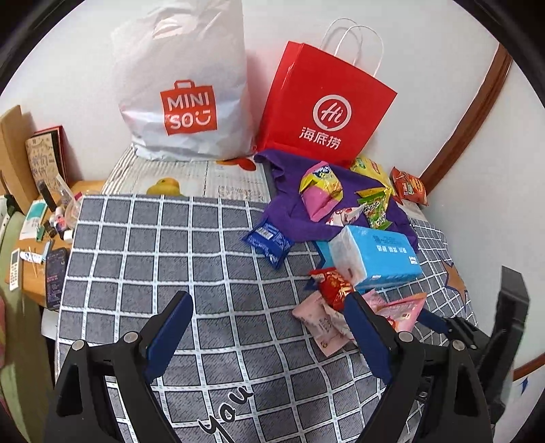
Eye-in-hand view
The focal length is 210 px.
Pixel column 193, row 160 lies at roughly 0.37 meters from the camera.
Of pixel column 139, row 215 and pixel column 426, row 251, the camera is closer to pixel column 139, row 215.
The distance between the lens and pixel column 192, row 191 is 0.32 meters.
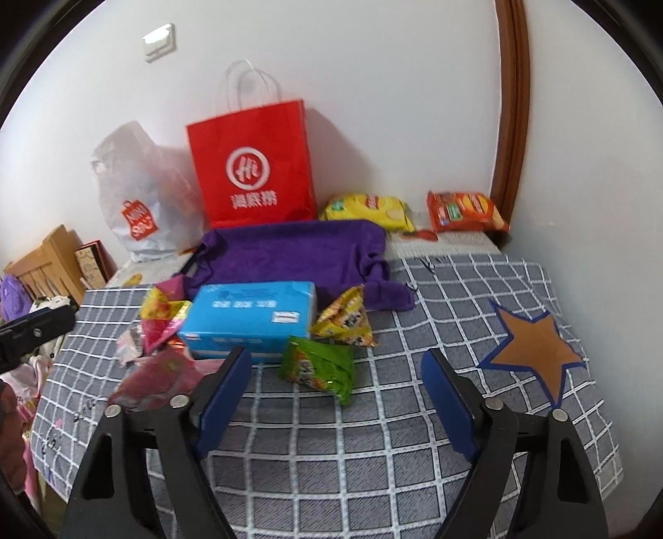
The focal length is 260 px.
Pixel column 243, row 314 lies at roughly 0.26 meters from the camera.
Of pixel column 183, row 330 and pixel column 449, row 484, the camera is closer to pixel column 449, row 484.
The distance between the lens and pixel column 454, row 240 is 0.49 meters.
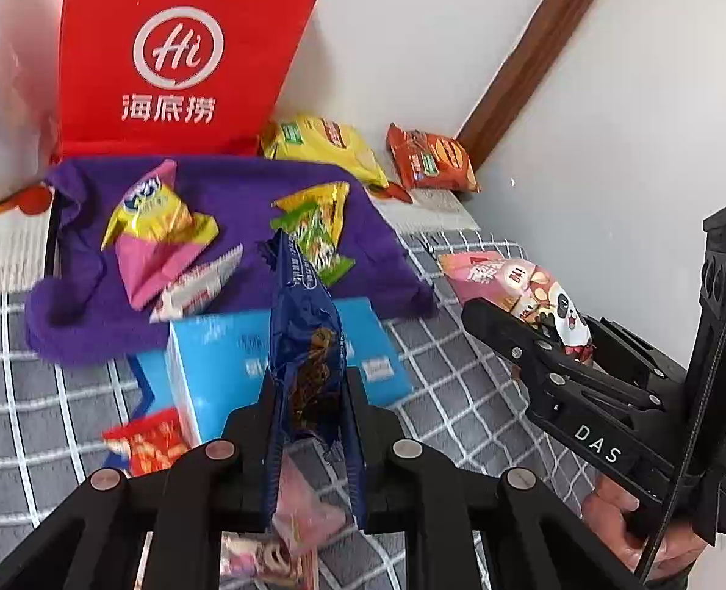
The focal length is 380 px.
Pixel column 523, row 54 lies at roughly 0.54 meters from the camera.
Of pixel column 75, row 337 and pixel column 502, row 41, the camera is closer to pixel column 75, row 337.
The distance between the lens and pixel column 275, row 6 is 0.26 meters.
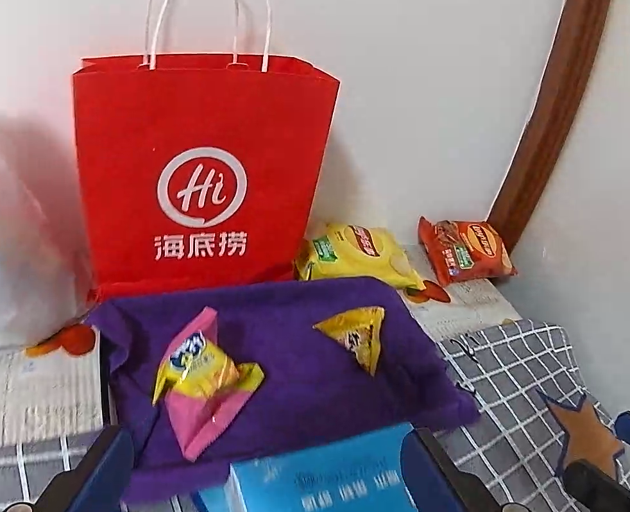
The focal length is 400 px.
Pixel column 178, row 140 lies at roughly 0.32 meters from the camera.
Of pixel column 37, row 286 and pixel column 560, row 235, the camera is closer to pixel column 37, row 286.
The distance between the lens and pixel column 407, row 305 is 0.54 meters.
